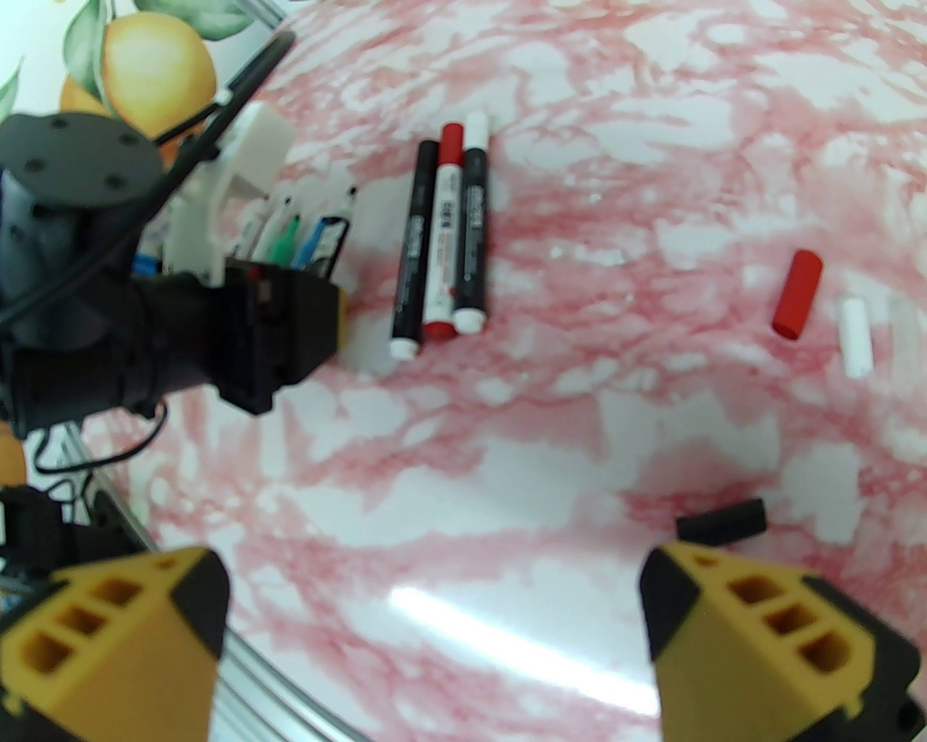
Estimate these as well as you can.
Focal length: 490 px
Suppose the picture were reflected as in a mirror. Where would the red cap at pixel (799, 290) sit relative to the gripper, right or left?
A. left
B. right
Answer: A
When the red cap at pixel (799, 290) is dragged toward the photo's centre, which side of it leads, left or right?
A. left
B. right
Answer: A
